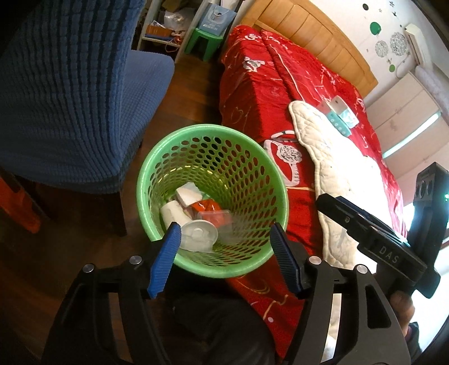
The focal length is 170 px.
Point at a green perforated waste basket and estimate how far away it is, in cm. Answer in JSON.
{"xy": [174, 160], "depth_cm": 33.8}
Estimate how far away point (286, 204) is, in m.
0.317
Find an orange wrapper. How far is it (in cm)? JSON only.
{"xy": [205, 208], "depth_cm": 44.6}
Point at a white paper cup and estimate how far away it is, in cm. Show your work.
Location: (171, 213)
Opposite edges: (167, 202), (179, 224)
Apparent size = √((179 − 167)² + (224 − 202)²) = 25 px
Real size ≈ 6.1 cm
Depth = focal length × real size ÷ apparent size = 170 × 6.1 ÷ 25 = 41.5 cm
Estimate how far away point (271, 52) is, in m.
0.743
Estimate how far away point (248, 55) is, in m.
0.696
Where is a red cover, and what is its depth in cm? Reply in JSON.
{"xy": [281, 84], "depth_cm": 56.8}
